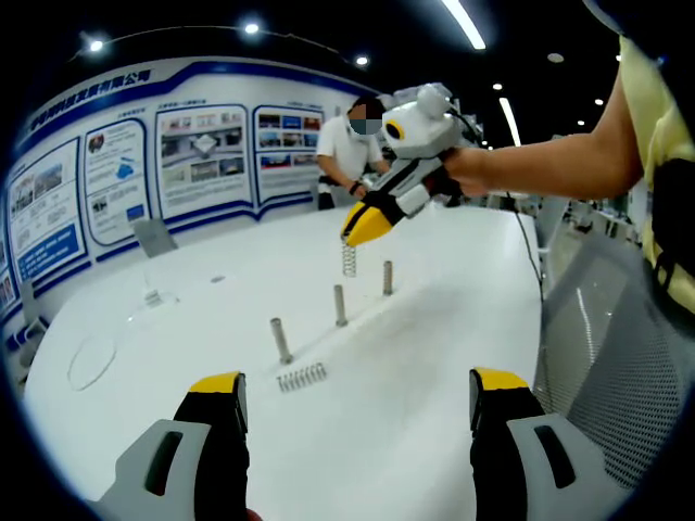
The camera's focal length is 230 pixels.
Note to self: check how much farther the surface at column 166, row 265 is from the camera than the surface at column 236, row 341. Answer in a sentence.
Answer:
It's 33.0 cm deeper.
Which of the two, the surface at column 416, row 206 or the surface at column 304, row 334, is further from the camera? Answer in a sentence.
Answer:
That's the surface at column 304, row 334.
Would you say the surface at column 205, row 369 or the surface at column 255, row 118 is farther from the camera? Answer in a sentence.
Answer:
The surface at column 255, row 118 is more distant.
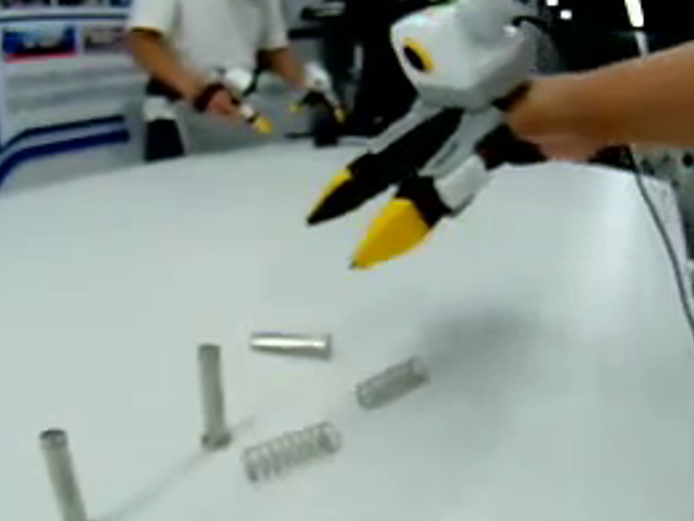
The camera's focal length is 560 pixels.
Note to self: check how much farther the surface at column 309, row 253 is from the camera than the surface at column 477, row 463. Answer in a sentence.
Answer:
It's 34.3 cm deeper.
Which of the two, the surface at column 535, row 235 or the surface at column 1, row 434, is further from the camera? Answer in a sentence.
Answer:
That's the surface at column 535, row 235.
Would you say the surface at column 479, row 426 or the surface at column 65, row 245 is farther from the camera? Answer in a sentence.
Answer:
The surface at column 65, row 245 is more distant.
